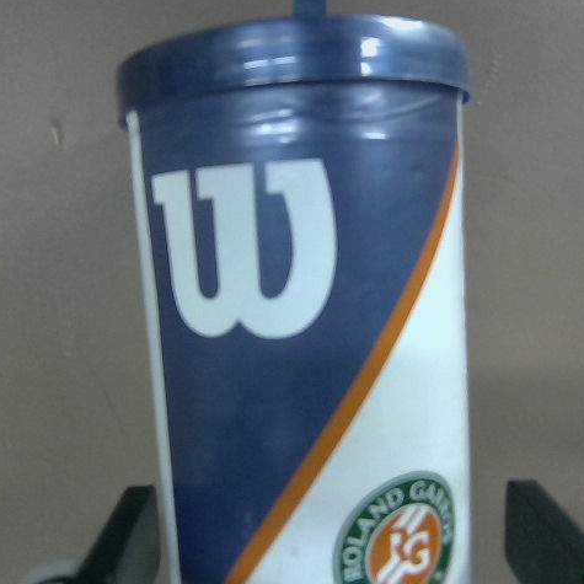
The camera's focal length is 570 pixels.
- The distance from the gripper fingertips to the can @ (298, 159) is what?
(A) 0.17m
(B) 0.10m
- B
